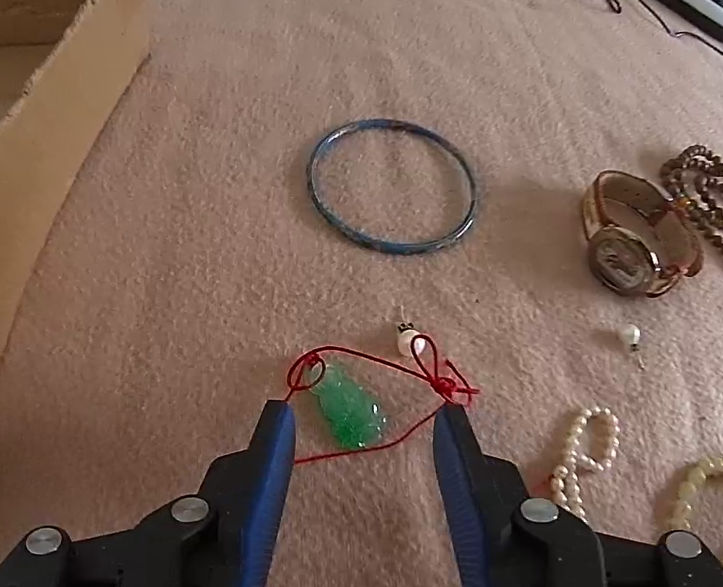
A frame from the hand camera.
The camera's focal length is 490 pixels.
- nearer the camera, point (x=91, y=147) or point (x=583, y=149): point (x=91, y=147)
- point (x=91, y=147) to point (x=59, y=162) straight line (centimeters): 3.4
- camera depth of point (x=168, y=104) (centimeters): 20.1
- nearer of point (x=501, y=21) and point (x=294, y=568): point (x=294, y=568)
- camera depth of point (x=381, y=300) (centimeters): 17.0
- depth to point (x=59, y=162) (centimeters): 15.3
